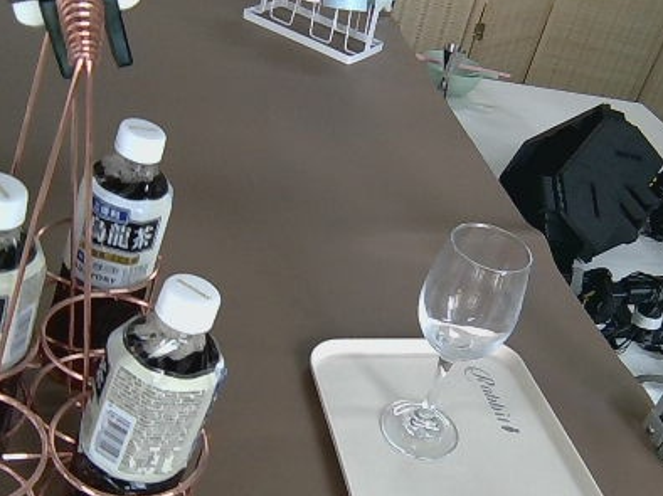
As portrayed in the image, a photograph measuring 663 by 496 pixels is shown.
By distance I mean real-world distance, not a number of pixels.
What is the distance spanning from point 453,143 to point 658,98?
5.430 feet

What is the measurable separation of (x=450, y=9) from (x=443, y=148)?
1.066 metres

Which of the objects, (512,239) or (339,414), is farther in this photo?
(339,414)

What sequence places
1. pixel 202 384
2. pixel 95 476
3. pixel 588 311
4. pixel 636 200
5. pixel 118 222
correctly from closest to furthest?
pixel 202 384
pixel 95 476
pixel 118 222
pixel 588 311
pixel 636 200

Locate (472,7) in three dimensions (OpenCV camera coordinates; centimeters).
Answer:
(37.1, -63.2, 208.4)

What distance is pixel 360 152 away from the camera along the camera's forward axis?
3.610ft

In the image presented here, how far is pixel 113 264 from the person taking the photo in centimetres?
54.0

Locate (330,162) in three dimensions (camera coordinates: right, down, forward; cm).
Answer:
(-0.1, -11.4, 105.6)

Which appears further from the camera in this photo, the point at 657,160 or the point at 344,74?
the point at 344,74

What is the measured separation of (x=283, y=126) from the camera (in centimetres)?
111.2

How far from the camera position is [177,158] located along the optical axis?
3.194 ft

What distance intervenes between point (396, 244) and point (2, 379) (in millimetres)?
529

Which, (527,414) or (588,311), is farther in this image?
(588,311)

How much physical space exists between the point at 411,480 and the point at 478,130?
1020 mm

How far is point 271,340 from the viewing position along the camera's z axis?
732 millimetres

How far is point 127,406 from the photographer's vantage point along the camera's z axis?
414mm

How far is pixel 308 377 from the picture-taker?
0.701m

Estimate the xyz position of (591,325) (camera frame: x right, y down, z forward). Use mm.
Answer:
(294, 87, 862)

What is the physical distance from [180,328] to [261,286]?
0.394 meters

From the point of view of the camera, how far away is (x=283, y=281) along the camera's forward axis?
814 mm

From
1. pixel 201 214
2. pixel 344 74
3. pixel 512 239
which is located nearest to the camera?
pixel 512 239

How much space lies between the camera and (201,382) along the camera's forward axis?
1.349ft

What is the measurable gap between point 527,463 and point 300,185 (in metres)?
0.466
